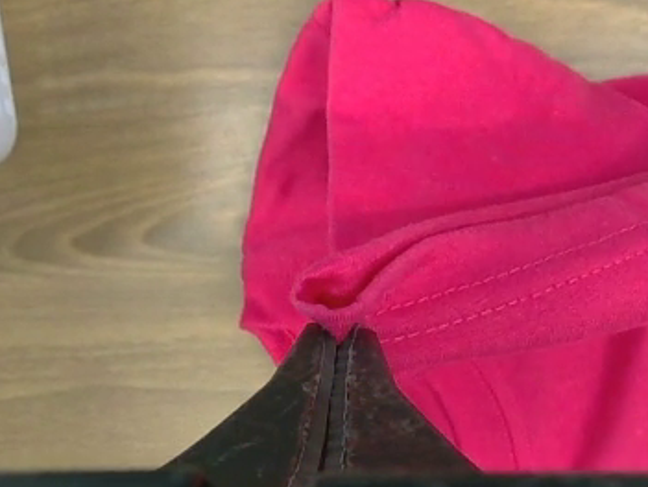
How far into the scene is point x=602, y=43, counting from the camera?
Maybe 248 mm.
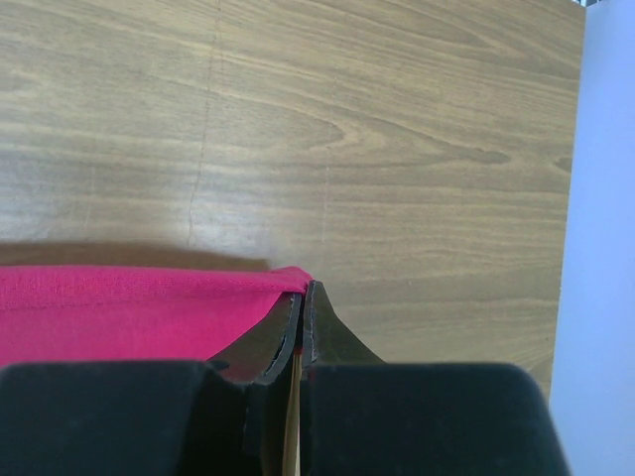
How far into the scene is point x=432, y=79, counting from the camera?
Maybe 256 mm.
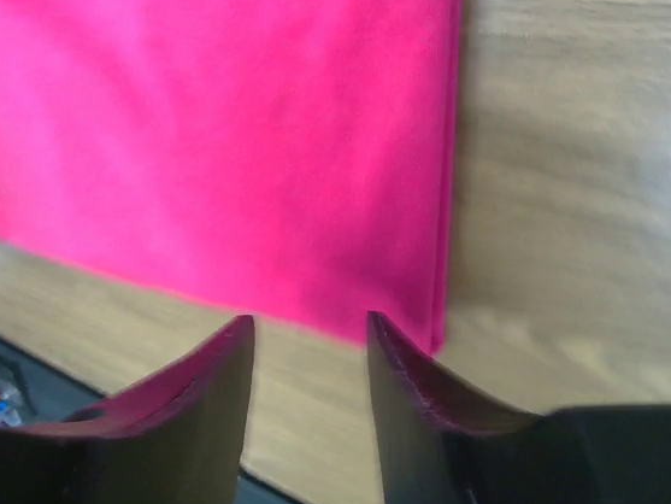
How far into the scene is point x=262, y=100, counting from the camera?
Maybe 149 mm.
